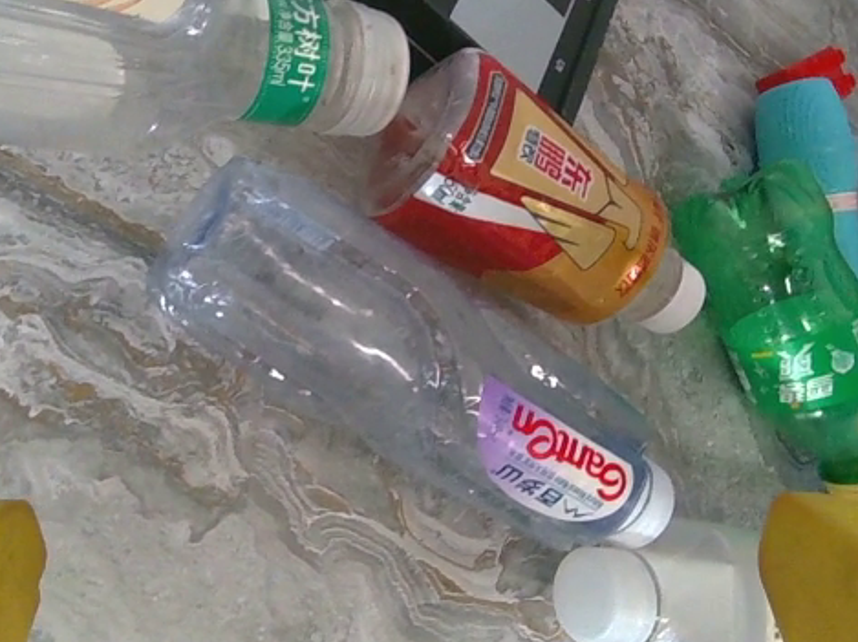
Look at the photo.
From the camera's view, to which side is the white cap at (604, 586) displaced from the gripper, left or right?
right
If a vertical crop line were drawn between the white cap at (604, 586) and the green label at (288, 97), which side, right or left, should you keep to retain the white cap at (604, 586)?
right
From the camera's view, is it false that the green bottle at (791, 313) is to the left of the gripper?
yes
Suppose someone mistakenly exchanged the positions of the purple label at (547, 467) and the green label at (288, 97). Would the purple label at (547, 467) end up on the right or left of the green label at (288, 97) from this camera's view?
left
If this photo were mirrored left-to-right, would the green bottle at (791, 313) appear on the right or left of the purple label at (547, 467)?
left
